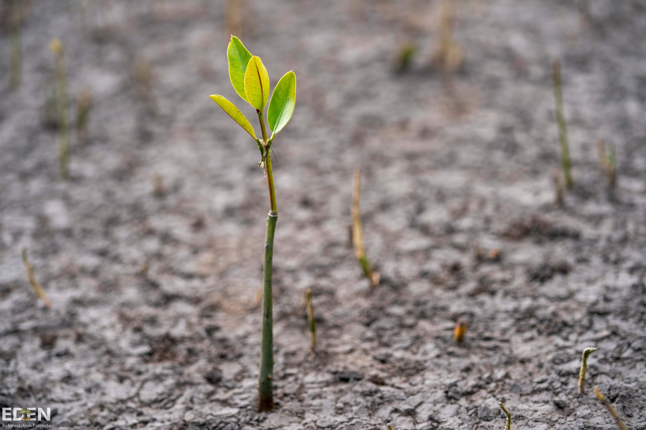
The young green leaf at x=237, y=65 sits 0.499 m from the camera.
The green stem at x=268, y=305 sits 0.548 m from the camera.
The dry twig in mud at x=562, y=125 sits 0.827 m from the camera.
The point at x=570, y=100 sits 1.070 m from the camera.
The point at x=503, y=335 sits 0.680 m from the camera.
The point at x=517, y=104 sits 1.081 m from the camera.
